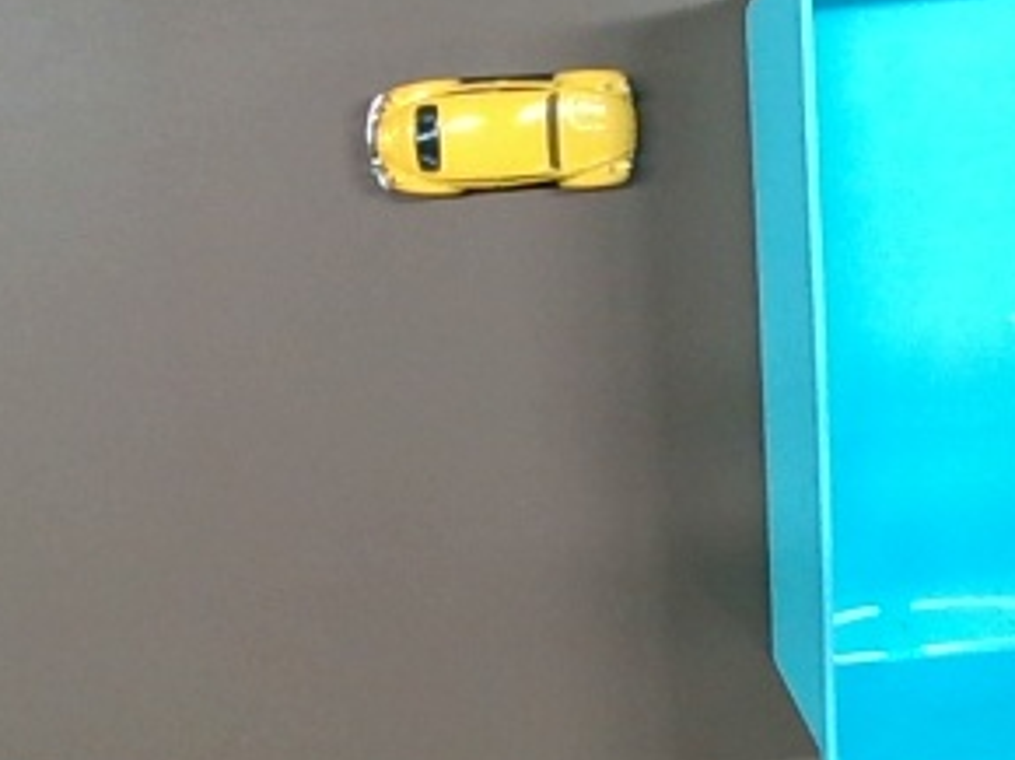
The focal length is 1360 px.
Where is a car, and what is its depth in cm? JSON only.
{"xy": [449, 138], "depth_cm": 55.7}
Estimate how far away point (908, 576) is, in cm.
62.1
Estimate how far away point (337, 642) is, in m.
0.623
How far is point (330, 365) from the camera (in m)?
0.603
